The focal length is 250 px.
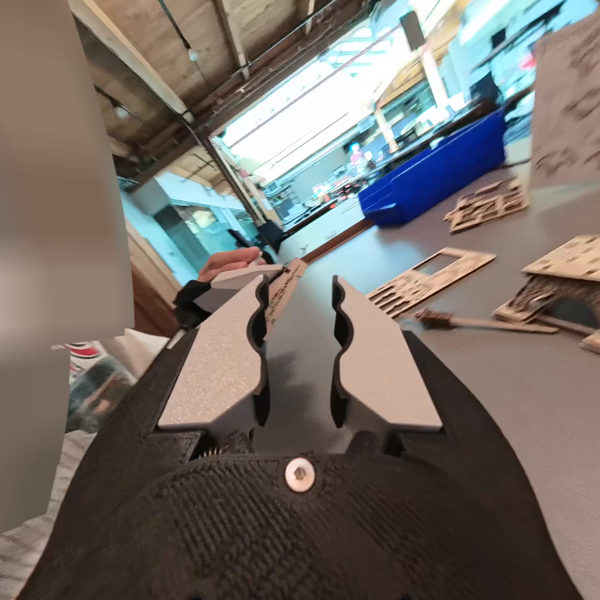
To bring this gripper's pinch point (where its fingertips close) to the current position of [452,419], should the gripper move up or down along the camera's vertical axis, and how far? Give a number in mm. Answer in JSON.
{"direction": "down", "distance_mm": 45}

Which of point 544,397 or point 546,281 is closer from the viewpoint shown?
point 544,397

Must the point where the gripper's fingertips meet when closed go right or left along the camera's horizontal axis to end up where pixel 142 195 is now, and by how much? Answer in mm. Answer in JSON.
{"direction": "left", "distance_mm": 2904}

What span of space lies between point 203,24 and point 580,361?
485.3cm

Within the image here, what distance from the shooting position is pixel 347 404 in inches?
2.77

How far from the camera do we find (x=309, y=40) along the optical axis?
4155 mm

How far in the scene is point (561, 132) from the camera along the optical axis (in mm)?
295

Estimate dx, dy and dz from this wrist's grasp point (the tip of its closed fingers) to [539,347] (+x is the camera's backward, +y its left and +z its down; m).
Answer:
(-0.012, -0.157, 0.046)

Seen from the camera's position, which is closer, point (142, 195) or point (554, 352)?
point (554, 352)

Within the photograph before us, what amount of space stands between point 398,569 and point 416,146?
3875 mm

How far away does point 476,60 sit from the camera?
14.340 ft

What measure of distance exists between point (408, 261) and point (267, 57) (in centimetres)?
547.4

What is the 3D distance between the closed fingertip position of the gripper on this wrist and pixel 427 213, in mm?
517

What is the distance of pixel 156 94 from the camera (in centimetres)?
371.8

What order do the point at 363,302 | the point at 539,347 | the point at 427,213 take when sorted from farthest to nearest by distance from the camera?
1. the point at 427,213
2. the point at 539,347
3. the point at 363,302

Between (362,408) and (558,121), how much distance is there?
43.3cm

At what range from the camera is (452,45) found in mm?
4682

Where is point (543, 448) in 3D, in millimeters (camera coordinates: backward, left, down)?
(-122, -118, 72)

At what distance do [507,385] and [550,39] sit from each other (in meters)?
0.389

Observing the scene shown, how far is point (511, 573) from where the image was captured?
0.127ft

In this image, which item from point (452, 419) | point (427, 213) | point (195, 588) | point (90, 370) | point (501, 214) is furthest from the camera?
point (427, 213)

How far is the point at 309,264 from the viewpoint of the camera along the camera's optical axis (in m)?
0.779

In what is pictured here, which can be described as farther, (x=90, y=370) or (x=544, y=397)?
(x=90, y=370)

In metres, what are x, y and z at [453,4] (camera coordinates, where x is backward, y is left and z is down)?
(-4.444, -2.706, -5.216)

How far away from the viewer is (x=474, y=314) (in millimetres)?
221

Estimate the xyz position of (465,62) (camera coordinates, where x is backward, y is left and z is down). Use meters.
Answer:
(-4.548, -2.995, -4.288)

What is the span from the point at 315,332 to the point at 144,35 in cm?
438.6
